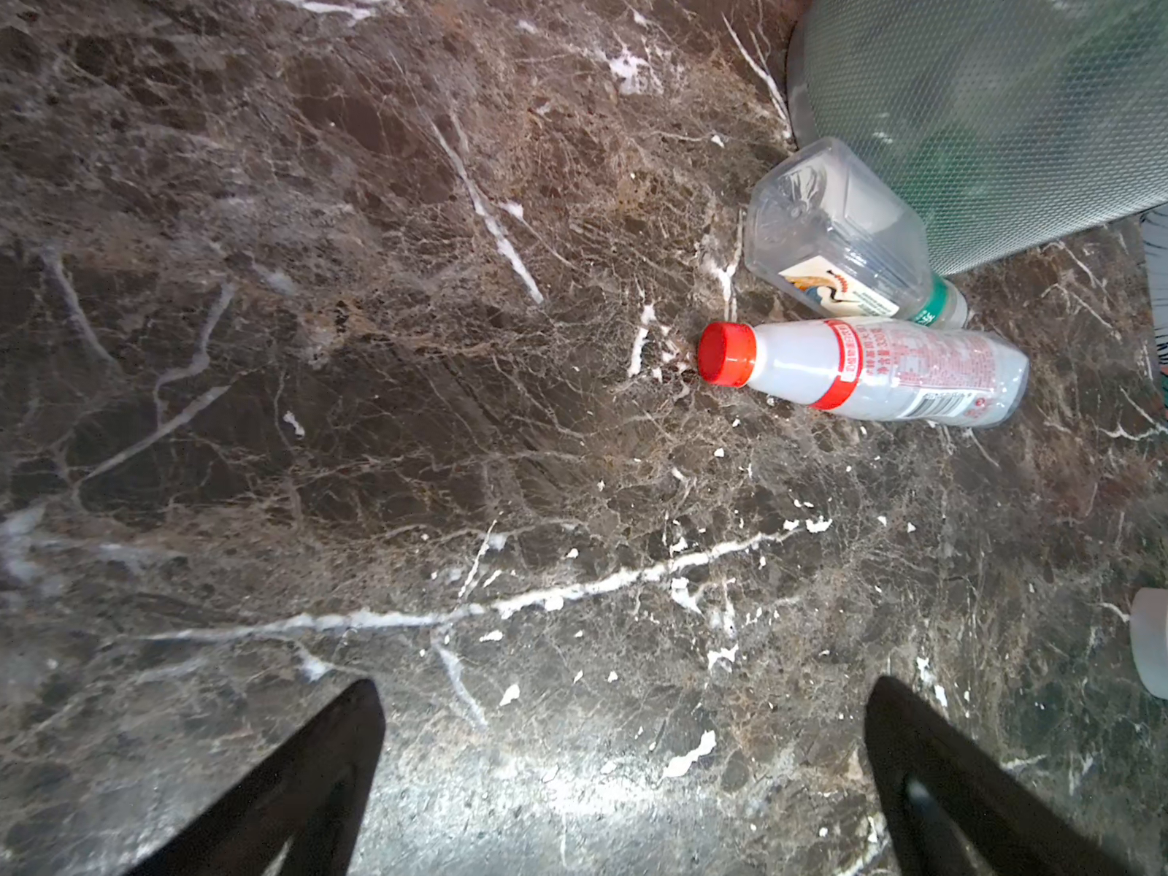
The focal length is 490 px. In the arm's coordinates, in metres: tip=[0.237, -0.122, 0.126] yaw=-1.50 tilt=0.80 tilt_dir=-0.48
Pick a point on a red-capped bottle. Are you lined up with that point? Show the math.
Red-capped bottle: pixel (873, 371)
Where the gripper would land, going straight down: (476, 615)
Error right in the picture: about 0.185 m
Error up in the picture: about 0.105 m
Picture right, in the arm's axes = (cos(yaw), sin(yaw)) = (cos(-1.50), sin(-1.50)) = (0.071, -0.997)
Picture up, in the arm's axes = (-sin(yaw), cos(yaw)) = (0.997, 0.071)
Move = error right * picture right + error up * picture up = 0.185 * (0.071, -0.997) + 0.105 * (0.997, 0.071) = (0.118, -0.177) m
New position = tip + move = (0.237, -0.122) + (0.118, -0.177) = (0.355, -0.299) m
Length of the move = sqrt(0.118^2 + (-0.177)^2) = 0.213 m
Lined up (within 0.02 m)? 0.213 >= 0.02, so no
